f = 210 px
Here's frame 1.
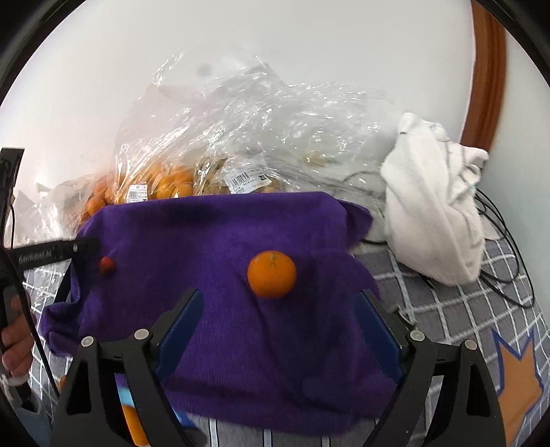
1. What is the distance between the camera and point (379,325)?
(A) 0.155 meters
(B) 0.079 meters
B
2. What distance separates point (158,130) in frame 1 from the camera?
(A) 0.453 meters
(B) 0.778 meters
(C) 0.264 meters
C
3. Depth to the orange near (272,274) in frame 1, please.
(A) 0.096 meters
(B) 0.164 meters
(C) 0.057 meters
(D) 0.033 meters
B
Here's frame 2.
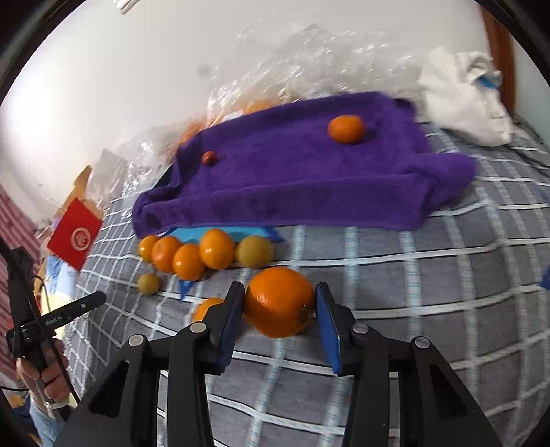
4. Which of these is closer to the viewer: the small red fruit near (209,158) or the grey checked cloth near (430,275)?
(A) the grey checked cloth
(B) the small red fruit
A
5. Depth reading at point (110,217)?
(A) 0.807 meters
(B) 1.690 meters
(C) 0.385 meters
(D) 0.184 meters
C
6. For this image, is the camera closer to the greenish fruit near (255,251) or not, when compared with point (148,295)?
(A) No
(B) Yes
B
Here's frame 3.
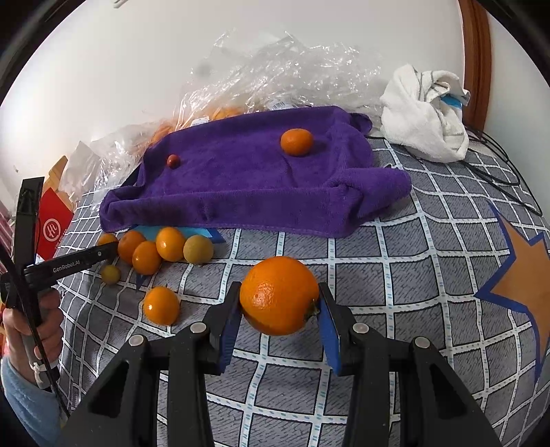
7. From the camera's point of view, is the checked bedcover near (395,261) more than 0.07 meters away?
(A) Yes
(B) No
A
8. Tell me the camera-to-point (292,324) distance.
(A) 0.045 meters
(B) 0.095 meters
B
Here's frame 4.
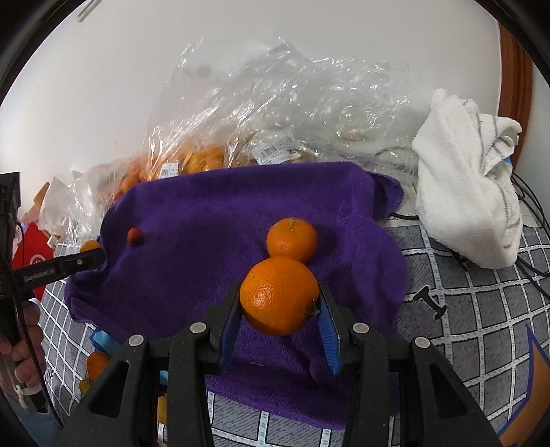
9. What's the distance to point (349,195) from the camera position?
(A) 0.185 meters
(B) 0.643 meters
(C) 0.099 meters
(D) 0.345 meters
A
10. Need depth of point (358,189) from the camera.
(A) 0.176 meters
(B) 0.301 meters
A
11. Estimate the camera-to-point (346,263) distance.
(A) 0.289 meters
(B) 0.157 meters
B
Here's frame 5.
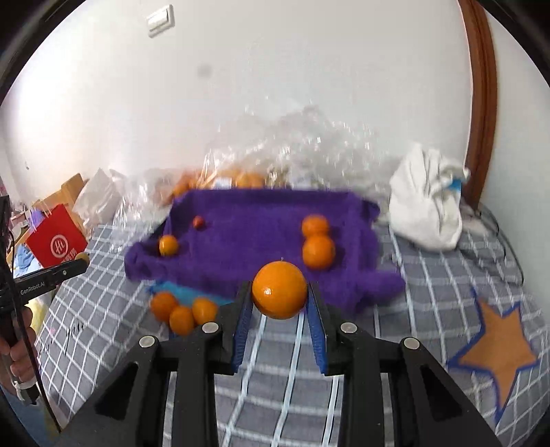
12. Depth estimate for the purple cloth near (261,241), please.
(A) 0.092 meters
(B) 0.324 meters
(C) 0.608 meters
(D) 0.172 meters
B
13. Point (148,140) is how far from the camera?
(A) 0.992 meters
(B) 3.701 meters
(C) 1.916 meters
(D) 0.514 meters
D
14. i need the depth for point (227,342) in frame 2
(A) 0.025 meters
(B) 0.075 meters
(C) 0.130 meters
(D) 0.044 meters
B
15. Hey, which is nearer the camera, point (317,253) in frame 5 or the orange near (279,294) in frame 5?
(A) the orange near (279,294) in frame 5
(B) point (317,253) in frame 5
A
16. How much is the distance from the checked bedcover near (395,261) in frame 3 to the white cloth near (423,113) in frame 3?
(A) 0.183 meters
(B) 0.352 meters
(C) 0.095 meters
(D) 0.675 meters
A
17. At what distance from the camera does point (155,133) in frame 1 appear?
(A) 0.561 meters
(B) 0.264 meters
B
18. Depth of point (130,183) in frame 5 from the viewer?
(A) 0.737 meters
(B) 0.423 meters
B
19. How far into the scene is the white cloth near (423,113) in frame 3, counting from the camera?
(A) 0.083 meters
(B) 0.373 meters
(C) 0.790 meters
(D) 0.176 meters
D
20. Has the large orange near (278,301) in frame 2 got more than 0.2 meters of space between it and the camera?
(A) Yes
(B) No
B
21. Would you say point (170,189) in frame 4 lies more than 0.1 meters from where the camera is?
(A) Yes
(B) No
A
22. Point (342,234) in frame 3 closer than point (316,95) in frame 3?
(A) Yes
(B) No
A
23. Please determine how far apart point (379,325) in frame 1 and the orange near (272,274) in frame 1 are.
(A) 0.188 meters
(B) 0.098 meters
B
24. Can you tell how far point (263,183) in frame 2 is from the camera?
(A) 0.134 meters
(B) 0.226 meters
B
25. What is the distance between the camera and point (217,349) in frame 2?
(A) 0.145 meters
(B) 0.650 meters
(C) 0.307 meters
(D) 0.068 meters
D
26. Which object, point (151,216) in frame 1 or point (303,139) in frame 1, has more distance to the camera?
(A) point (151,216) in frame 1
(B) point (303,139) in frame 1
B
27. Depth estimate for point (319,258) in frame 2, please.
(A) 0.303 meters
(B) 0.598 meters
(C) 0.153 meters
C
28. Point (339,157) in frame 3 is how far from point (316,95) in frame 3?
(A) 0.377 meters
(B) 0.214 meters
B
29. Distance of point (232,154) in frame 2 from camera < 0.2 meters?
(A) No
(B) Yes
A
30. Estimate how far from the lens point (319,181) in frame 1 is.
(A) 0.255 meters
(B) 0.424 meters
A
